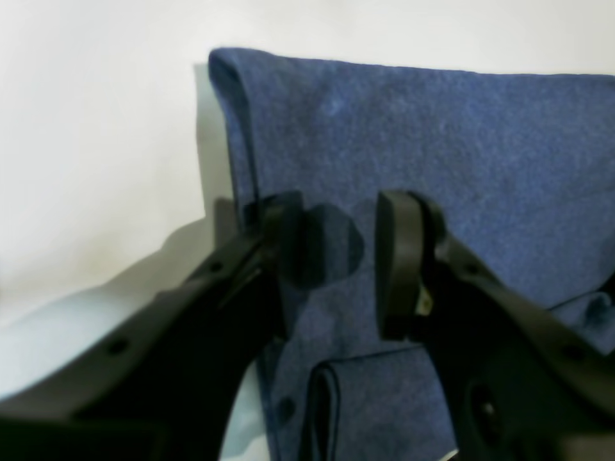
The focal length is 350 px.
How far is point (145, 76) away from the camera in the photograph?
0.384 feet

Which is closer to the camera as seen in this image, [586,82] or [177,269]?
[177,269]

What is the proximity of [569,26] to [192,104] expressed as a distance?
23.2cm

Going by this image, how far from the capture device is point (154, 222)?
124mm

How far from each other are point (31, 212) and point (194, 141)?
5.0 cm

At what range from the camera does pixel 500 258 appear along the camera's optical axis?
196 millimetres

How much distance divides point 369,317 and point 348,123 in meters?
0.09

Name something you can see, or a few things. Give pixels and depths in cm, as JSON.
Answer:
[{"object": "shirt", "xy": [482, 161], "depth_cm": 16.9}]

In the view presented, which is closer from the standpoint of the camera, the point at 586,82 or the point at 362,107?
the point at 362,107

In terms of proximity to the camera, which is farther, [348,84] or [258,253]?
[348,84]

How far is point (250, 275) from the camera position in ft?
0.29

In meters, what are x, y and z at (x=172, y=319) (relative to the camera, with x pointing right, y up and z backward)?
(-0.025, -0.016, -0.068)

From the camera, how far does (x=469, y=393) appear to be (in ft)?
0.24

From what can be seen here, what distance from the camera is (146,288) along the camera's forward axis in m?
0.13

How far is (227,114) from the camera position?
0.12 metres

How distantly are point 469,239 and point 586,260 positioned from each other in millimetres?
148

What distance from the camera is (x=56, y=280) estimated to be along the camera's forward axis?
0.12 meters

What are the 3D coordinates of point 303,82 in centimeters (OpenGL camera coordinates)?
(-0.1, 5.3, -12.5)
